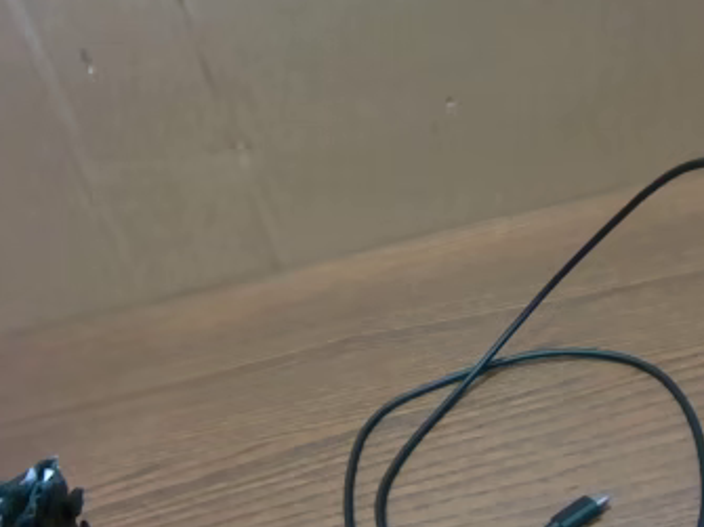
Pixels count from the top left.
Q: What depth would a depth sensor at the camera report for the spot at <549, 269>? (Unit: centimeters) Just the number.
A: 50.6
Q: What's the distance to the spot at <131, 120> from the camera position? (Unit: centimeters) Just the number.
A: 62.5
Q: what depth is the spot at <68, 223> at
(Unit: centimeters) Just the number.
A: 67.5
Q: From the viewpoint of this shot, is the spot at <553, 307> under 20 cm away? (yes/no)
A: no
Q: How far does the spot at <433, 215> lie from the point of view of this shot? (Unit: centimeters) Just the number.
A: 63.1
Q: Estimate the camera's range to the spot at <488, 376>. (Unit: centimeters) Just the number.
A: 41.9
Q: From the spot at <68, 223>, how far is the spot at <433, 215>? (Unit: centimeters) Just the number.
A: 34.6
